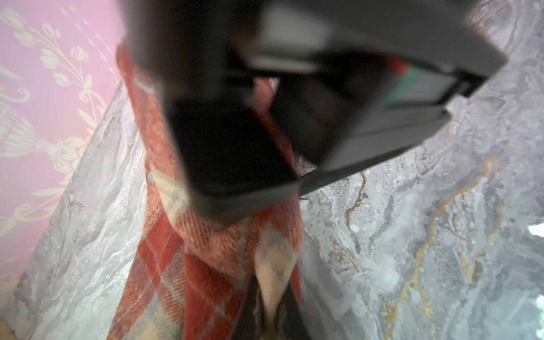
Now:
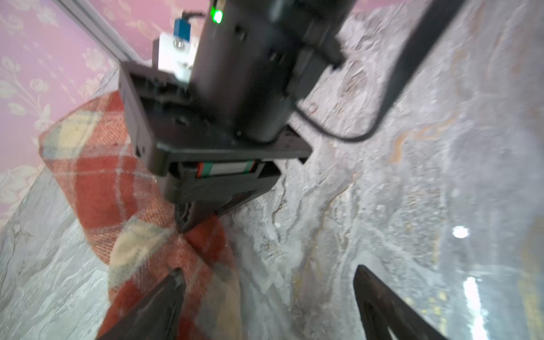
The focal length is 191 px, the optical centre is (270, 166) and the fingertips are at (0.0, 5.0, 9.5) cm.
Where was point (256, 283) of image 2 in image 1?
[325, 304]
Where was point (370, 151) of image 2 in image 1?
[524, 126]
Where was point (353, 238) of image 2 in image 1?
[492, 266]
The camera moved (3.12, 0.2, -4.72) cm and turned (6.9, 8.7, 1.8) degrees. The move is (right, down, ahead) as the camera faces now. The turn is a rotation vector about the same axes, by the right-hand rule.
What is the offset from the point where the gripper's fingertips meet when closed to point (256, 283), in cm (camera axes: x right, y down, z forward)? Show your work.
In image 1: (325, 304)
Lens distortion: small
Without the rotation = (325, 304) rotated by (-6.9, -8.7, -1.8) degrees = (303, 335)
Shift in y = 335 - 283 = 52 px
Pixels from centre = 335 - 166 = 169 px
Depth = (focal length * move down - pixels from centre * move ahead) / shift = (191 * 0.2 - 169 * (-4.72)) / 52 = (38.2 - (-797.68)) / 52 = 835.88 / 52 = 16.1 cm
Right of the camera ~ -1.1 cm
Down from the camera ~ 9.2 cm
Offset = (right, down, depth) - fingertips = (-1.1, 9.2, 16.1) - (0.0, 5.0, 9.5) = (-1.1, 4.2, 6.6) cm
Would closing now pinch that exact spot? no
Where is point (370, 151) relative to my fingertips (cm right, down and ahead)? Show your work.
In image 1: (524, 126)
Lens distortion: small
Without the rotation = (524, 126) rotated by (-6.9, -8.7, -1.8) degrees = (453, 148)
Shift in x = 453 - 370 = 83 px
Pixels from centre = 453 - 270 = 183 px
Depth = (focal length * move right - pixels from centre * move ahead) / shift = (191 * 3.12 - 183 * (-4.72)) / 83 = (595.92 - (-863.76)) / 83 = 1459.68 / 83 = 17.6 cm
Right of the camera = (x - centre x) * depth / focal length = (370 - 270) * 17.6 / 191 = 9.2 cm
Down from the camera = (y - centre y) * depth / focal length = (151 - 166) * 17.6 / 191 = -1.4 cm
Offset = (right, down, depth) - fingertips = (9.2, -1.4, 17.6) - (0.0, 5.0, 9.5) = (9.2, -6.4, 8.1) cm
Would closing now pinch that exact spot? no
